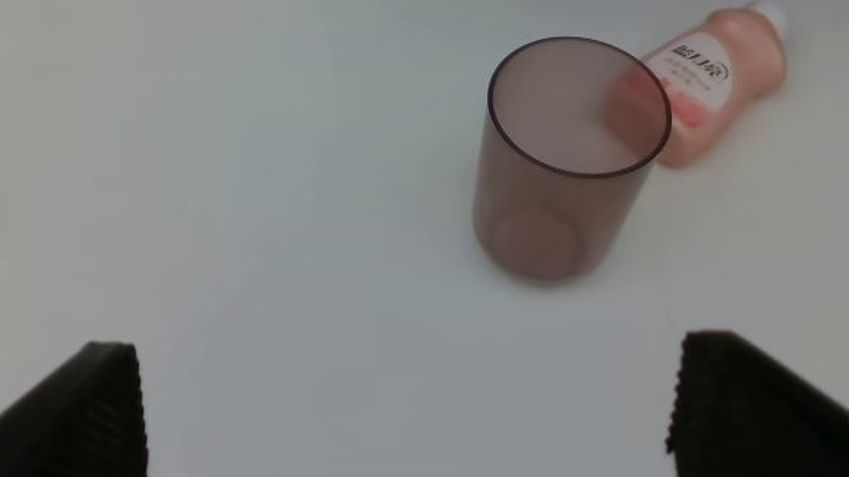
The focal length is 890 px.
<question>Which side edge of the image does the cup at (567,157) fail to be nearer to than the pink bottle at (709,76), left or right? Format: JSON</question>
<answer>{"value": "right"}</answer>
<question>Sliding the pink bottle at (709,76) straight sideways in the image until it meets the cup at (567,157), which direction would it travel: right or left? Format: JSON</question>
<answer>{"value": "left"}</answer>
